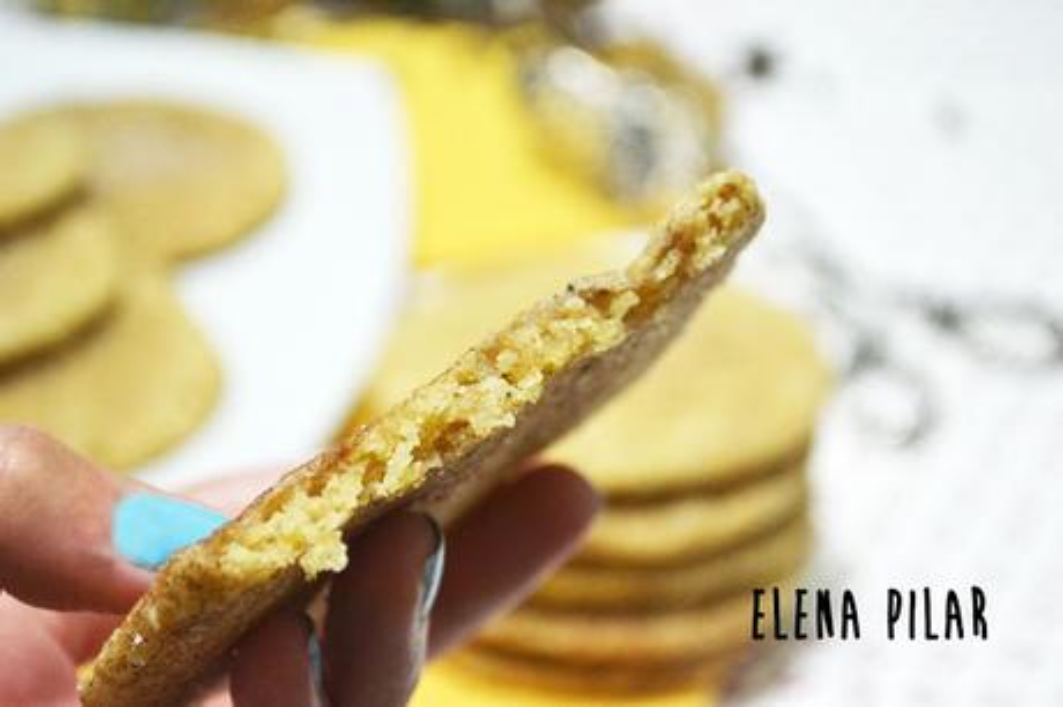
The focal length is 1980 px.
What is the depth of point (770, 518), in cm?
28.5
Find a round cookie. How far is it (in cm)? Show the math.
Location: (668, 407)
Edges: (396, 329), (812, 417)
Size in the image = √((812 - 396)² + (417 - 329)²) = 425 px
True size ≈ 6.3 cm
Depth = focal length · true size / size in the image = 1980 · 6.3 / 425 = 29.4 cm
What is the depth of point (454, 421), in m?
0.177
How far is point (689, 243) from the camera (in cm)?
18.4
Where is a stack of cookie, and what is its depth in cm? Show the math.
Location: (650, 481)
Edges: (590, 246), (696, 680)
Size in the image = √((696 - 590)² + (680 - 246)²) = 447 px
True size ≈ 6.4 cm
Depth = focal length · true size / size in the image = 1980 · 6.4 / 447 = 28.3 cm
